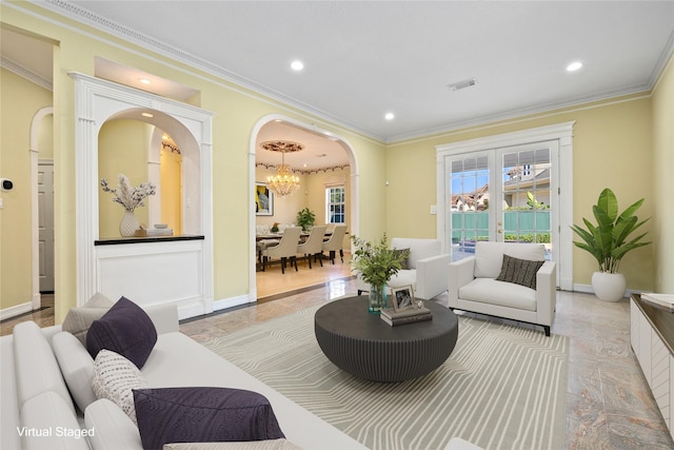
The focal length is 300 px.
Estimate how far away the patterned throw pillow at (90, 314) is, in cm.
148.0
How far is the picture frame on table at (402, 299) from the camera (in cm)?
227.7
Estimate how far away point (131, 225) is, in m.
3.271
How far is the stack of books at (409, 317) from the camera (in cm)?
217.8
